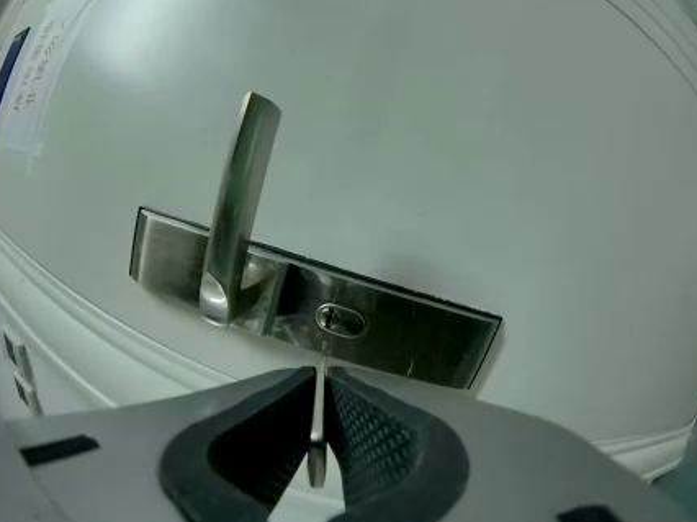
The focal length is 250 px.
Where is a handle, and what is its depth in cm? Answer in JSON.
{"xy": [241, 202], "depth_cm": 11.9}
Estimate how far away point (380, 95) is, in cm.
16.8
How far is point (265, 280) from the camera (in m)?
0.177
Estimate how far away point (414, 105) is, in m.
0.165
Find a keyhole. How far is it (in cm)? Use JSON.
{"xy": [341, 323], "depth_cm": 17.6}
